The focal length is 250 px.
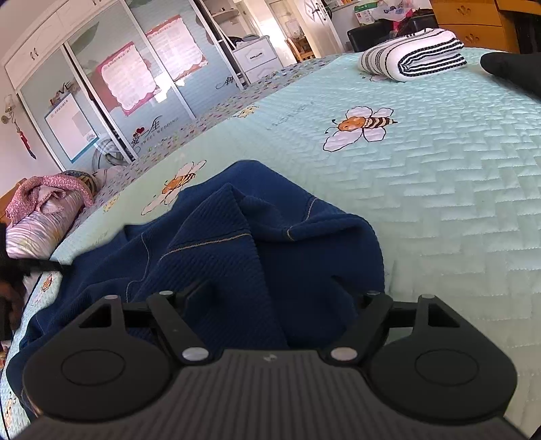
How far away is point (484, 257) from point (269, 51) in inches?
100.22

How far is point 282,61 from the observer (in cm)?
213.6

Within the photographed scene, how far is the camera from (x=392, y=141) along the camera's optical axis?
0.249 metres

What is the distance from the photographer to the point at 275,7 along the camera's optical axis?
8.337ft

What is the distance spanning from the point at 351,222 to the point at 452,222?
0.075 meters

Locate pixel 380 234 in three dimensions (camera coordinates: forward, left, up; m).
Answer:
(0.168, -0.078, -0.009)

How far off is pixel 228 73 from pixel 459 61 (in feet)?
7.281

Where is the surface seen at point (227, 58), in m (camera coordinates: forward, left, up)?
(2.016, 0.420, 1.537)

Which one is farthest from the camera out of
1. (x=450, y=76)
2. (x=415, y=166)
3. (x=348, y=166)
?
(x=450, y=76)

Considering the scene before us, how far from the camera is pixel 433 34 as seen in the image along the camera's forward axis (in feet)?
1.086

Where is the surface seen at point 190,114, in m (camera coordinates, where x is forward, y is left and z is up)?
(2.158, 0.764, 1.002)

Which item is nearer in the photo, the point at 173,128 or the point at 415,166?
the point at 415,166

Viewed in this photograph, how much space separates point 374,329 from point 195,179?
1.481 ft

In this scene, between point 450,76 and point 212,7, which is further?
point 212,7

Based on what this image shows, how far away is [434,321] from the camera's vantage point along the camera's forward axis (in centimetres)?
7.1

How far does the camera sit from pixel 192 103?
2127 millimetres

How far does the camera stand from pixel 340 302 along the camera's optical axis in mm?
110

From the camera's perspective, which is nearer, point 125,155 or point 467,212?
point 467,212

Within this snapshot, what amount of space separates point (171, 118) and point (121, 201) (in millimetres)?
1746

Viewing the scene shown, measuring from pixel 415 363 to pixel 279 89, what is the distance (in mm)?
980

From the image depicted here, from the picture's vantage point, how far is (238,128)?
0.626 metres

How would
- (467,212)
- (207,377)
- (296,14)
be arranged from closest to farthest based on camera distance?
1. (207,377)
2. (467,212)
3. (296,14)

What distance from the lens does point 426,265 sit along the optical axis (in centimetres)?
13.1
